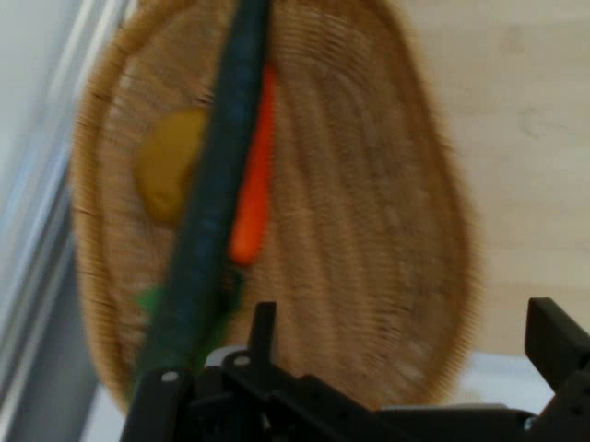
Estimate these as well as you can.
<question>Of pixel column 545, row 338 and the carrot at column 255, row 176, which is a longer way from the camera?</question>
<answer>The farther one is the carrot at column 255, row 176.</answer>
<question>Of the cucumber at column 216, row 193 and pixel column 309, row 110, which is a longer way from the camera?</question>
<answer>The farther one is pixel column 309, row 110.</answer>
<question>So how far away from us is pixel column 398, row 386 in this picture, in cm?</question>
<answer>35.8 cm, roughly.</answer>
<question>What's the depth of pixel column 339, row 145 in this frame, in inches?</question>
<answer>Depth: 16.8 in.</answer>
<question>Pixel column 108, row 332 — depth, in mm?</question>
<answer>The depth is 384 mm.</answer>
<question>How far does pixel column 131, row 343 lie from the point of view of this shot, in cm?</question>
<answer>Estimated at 39.4 cm.</answer>
